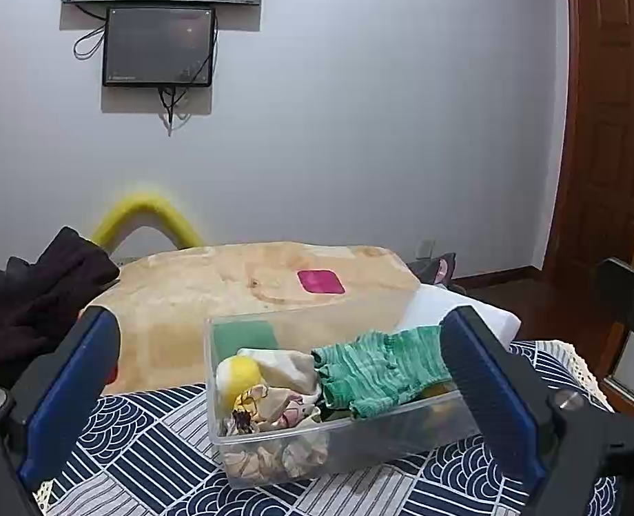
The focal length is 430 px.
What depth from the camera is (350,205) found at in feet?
5.845

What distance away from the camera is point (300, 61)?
4.877 ft

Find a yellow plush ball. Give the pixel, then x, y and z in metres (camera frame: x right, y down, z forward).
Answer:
(239, 374), at (-0.061, 0.095, 0.331)

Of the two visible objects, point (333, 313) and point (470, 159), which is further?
point (470, 159)

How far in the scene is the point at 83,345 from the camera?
0.096 m

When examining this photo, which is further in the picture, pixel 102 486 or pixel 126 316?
pixel 126 316

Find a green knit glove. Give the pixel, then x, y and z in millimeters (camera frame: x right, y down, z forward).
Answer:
[377,371], at (46, 86, 312)

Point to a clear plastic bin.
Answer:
(349,458)

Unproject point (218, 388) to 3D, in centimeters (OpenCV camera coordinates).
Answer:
(-7.7, 10.7, 32.6)

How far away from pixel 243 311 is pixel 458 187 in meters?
1.543

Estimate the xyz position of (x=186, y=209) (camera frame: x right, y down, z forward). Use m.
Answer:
(-0.495, -0.179, 1.551)

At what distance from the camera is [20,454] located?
2.58 inches

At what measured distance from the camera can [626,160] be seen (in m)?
1.613

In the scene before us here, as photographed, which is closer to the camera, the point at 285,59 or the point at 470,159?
the point at 285,59

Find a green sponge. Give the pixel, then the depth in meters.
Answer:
(244, 337), 0.414 meters

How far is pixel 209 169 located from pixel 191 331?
1.027 metres

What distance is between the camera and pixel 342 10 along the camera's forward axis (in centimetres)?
146.1

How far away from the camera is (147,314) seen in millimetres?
634

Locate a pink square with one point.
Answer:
[321,281]

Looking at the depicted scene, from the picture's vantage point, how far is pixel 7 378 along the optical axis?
566 mm

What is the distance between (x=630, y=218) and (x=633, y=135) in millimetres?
391

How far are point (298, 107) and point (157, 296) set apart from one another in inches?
43.40

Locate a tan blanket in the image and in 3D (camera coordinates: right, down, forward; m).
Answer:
[253,281], at (-0.123, 0.046, 0.832)
